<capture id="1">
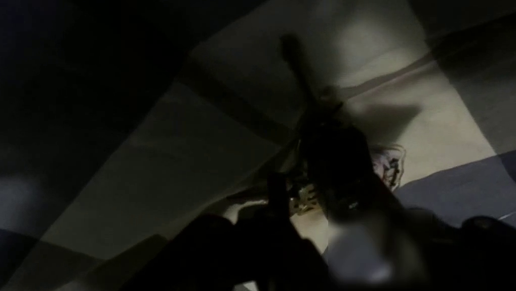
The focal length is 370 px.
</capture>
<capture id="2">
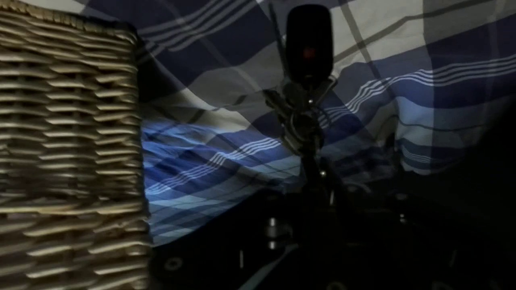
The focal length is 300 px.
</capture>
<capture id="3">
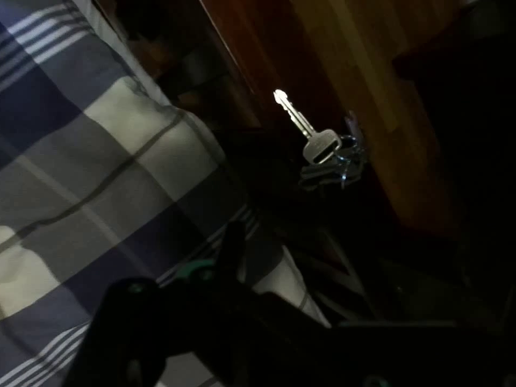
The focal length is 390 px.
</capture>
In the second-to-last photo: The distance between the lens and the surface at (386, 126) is 63.3 cm.
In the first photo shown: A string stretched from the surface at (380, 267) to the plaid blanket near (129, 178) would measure 16.5 cm.
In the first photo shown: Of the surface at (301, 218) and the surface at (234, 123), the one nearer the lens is the surface at (234, 123).
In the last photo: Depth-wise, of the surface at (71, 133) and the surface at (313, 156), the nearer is the surface at (313, 156).
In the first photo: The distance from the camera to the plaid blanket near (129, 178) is 13.4 cm.
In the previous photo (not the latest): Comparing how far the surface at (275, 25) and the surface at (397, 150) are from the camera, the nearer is the surface at (275, 25).
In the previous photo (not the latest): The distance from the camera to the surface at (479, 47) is 40.5 cm.
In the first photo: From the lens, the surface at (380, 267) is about 22.6 cm away.
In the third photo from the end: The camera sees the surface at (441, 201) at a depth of 21.5 cm.
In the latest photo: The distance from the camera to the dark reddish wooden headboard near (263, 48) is 28.4 cm.
